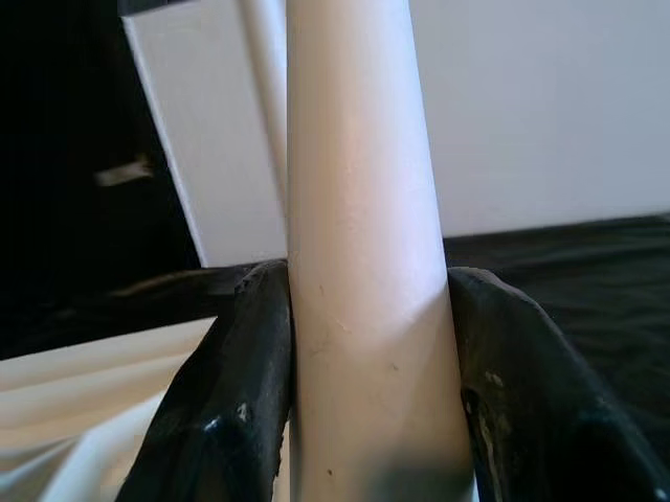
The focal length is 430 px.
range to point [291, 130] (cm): 9.0
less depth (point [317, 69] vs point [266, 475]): point [266, 475]
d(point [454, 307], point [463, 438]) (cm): 2.3
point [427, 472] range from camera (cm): 7.0
